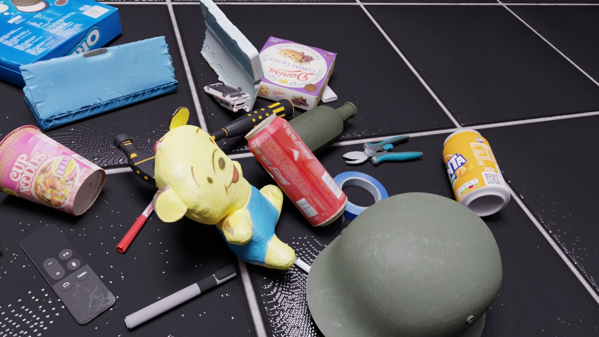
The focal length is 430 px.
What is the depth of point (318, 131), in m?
0.69
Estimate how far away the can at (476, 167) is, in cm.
72.1
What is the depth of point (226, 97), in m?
0.75
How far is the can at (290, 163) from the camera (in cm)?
61.2
